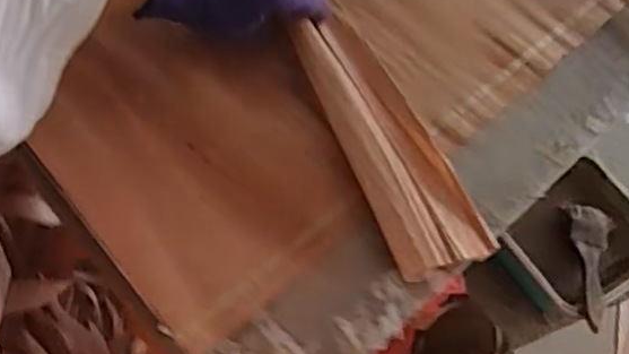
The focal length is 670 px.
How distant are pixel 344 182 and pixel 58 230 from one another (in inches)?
30.67

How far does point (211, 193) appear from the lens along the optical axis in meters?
0.511

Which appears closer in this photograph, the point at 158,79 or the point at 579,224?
the point at 158,79

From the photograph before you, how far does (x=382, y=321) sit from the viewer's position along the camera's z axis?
0.496 metres

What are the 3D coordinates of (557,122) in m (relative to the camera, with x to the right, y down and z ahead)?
(0.200, -0.047, 0.622)

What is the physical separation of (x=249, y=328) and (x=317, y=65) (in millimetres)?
215

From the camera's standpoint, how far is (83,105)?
0.522 m

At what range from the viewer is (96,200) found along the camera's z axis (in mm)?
487

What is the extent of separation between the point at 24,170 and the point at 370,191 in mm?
794

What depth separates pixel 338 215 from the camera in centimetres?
52.4

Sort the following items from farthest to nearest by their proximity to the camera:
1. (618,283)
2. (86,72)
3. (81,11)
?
(618,283) > (86,72) > (81,11)

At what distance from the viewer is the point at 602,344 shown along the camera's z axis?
155.3 centimetres

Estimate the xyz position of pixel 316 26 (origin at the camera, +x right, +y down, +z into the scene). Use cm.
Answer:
(0.1, -12.3, 55.5)

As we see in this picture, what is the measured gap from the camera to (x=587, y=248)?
85.8 centimetres

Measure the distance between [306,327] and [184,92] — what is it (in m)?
0.212

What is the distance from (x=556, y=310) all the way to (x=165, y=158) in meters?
0.541

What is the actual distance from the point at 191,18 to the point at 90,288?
87.5cm

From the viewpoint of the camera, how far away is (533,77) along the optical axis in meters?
0.638

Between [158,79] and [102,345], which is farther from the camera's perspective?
[102,345]

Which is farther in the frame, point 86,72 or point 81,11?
point 86,72

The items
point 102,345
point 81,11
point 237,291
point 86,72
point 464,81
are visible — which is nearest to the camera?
point 81,11

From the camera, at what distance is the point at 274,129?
550mm

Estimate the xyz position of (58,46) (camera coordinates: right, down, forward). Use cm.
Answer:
(-17.6, -8.9, 43.8)
